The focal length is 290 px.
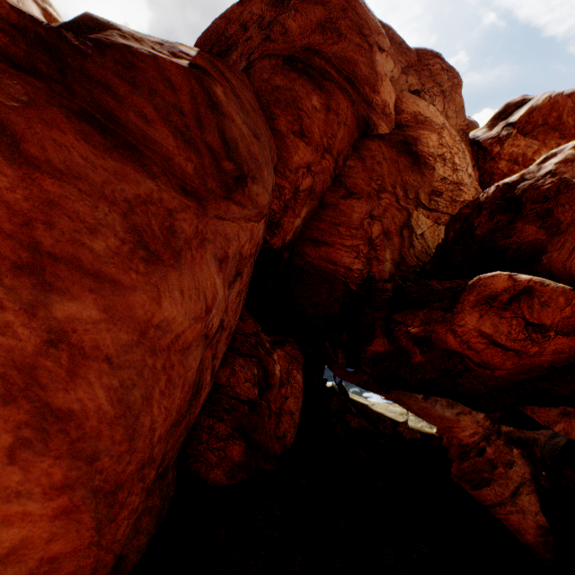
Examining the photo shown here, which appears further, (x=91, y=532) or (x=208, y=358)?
(x=208, y=358)

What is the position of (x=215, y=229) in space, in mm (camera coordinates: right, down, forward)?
(-2453, -1965, 9750)

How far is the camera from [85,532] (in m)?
5.96

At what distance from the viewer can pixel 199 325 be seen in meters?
8.42

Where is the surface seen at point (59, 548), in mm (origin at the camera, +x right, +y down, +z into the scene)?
(-4441, 5089, 5605)

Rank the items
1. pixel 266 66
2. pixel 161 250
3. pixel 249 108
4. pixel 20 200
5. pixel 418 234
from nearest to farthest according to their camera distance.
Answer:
pixel 20 200 → pixel 161 250 → pixel 249 108 → pixel 266 66 → pixel 418 234

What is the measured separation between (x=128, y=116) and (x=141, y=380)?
280 inches

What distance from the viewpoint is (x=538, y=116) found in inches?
874

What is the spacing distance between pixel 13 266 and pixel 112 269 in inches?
67.0

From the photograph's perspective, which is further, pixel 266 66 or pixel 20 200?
pixel 266 66

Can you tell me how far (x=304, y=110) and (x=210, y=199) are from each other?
907 centimetres

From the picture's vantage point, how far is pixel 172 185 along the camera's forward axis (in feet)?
27.5

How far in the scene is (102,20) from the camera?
368 inches

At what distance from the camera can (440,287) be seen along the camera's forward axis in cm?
1383

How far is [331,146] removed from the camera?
16297 mm

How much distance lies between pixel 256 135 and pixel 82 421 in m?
10.9

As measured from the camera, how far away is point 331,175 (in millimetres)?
17031

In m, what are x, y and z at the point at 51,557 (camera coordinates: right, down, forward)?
(-4.54, 5.19, 5.53)

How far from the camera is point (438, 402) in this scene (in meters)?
15.1

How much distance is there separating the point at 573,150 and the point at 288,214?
1236cm

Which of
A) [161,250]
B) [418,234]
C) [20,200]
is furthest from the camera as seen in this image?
[418,234]

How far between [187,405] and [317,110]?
601 inches

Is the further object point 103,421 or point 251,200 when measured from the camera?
point 251,200
